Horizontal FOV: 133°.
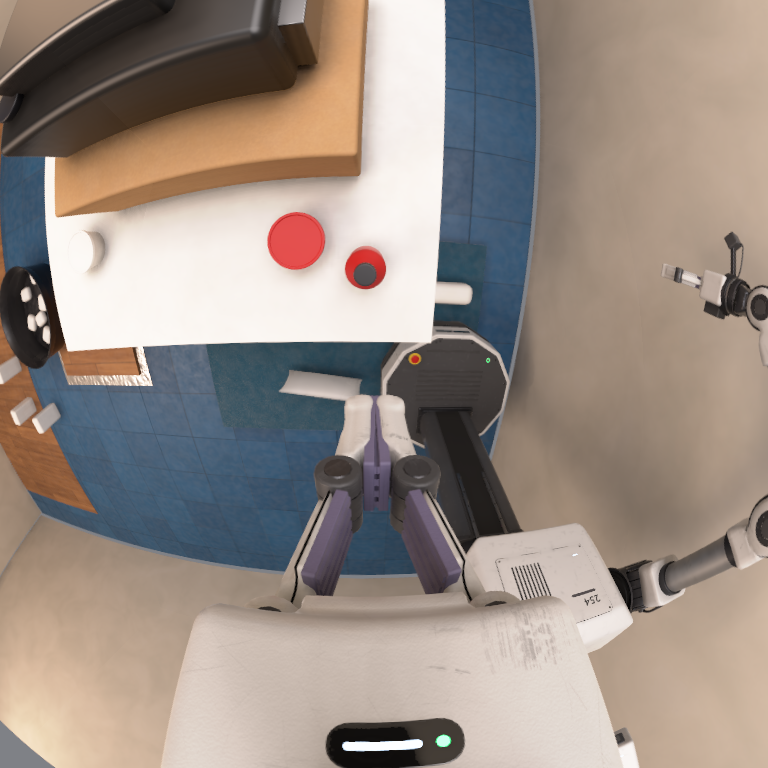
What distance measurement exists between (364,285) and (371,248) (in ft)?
0.404

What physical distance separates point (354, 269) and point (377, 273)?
0.041 meters

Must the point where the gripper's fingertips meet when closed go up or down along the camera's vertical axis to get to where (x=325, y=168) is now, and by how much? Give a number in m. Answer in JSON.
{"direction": "up", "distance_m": 0.395}

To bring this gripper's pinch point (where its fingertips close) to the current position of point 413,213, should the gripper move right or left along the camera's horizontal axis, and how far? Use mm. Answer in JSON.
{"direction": "right", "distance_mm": 66}

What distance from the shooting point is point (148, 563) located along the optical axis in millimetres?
2269

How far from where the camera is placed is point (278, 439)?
1777mm

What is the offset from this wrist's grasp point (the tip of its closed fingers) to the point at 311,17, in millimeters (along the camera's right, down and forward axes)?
(-84, -465, 79)

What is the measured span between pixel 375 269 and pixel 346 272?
0.236ft

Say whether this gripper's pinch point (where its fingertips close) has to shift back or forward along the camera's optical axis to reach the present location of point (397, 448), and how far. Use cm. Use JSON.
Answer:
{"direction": "back", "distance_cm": 2.6}

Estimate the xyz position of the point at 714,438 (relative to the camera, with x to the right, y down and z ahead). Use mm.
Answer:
(736, 121, 466)

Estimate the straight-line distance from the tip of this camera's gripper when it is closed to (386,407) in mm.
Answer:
14

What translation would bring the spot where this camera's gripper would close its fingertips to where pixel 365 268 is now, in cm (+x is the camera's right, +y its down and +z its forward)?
(-2.6, -20.7, 37.5)

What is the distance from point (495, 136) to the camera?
1.107m

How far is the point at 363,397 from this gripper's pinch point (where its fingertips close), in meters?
0.017

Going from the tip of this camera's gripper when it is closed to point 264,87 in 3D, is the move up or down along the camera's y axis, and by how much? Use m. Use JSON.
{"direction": "up", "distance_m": 0.428}

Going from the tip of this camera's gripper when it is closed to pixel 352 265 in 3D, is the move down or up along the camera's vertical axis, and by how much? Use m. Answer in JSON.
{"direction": "up", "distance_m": 0.229}

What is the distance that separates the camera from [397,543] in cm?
226.4

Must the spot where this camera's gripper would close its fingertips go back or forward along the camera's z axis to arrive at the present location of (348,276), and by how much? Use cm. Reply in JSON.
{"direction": "forward", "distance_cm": 43.6}

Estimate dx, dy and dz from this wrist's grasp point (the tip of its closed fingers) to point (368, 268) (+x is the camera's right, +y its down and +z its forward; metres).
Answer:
(-0.021, -0.207, 0.375)

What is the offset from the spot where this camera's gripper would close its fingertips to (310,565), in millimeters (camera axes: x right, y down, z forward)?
(-13, 21, -67)
